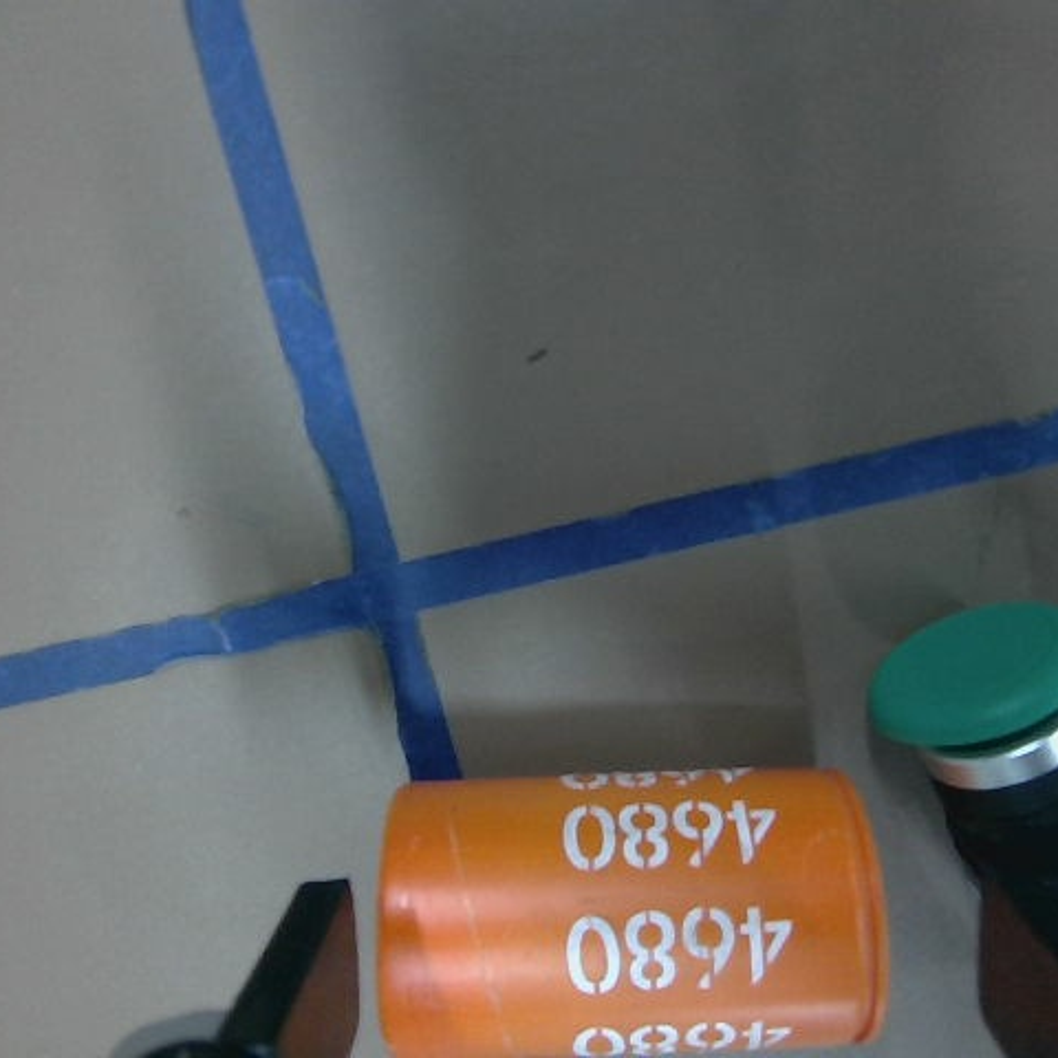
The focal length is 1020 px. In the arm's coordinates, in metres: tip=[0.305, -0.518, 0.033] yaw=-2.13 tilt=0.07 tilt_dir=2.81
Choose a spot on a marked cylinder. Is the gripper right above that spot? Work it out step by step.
Marked cylinder: pixel (631, 904)
Spot straight below the gripper: (658, 899)
Error right in the image ≈ -0.004 m
Error up in the image ≈ 0.000 m
Image right, in the arm's axes = (cos(yaw), sin(yaw)) = (cos(-2.13), sin(-2.13)) = (-0.531, -0.848)
Image up, in the arm's axes = (-sin(yaw), cos(yaw)) = (0.848, -0.531)
Move = error right * image right + error up * image up = -0.004 * (-0.531, -0.848) + 0.000 * (0.848, -0.531) = (0.002, 0.003) m
New position = tip + move = (0.305, -0.518) + (0.002, 0.003) = (0.307, -0.515) m
Length of the move = sqrt(0.002^2 + 0.003^2) = 0.004 m
Lined up (within 0.02 m)? 0.004 < 0.02, so yes
